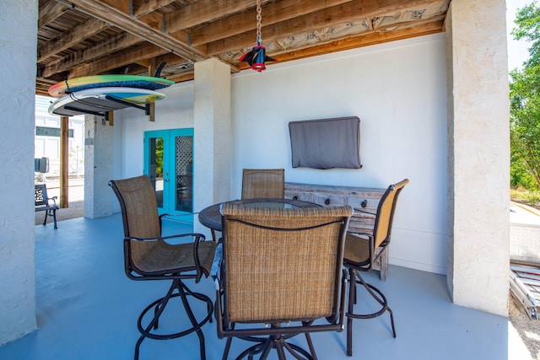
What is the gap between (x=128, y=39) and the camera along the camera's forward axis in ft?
12.5

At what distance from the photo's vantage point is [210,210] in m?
2.49

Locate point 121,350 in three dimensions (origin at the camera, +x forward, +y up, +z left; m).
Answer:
(1.89, -1.29, 1.12)

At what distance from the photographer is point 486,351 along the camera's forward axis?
1.92m

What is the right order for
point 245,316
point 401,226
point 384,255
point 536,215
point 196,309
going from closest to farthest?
1. point 245,316
2. point 196,309
3. point 384,255
4. point 401,226
5. point 536,215

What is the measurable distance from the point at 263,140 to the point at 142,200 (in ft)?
9.43

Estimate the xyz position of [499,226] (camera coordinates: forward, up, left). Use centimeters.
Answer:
(237, -44, -217)

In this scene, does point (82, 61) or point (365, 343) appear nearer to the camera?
point (365, 343)

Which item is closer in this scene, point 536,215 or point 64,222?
point 536,215

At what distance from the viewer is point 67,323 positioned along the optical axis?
2219mm

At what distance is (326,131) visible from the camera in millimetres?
3844

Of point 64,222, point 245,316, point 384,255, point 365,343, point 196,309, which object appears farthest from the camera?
point 64,222

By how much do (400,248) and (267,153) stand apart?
2617 millimetres

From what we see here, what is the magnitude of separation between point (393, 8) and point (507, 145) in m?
1.85

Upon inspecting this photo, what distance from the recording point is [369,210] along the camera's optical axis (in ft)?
10.4

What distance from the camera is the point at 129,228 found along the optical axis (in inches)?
70.0

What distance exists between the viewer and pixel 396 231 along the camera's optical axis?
3.54 m

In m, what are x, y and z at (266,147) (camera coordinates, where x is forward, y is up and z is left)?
(4.63, 0.61, 0.07)

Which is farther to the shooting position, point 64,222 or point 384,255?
point 64,222

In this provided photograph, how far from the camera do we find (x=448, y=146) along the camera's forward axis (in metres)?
2.76

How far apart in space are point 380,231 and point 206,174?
2991mm

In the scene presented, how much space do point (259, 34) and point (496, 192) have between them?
270cm

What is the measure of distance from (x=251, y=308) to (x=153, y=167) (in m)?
5.99
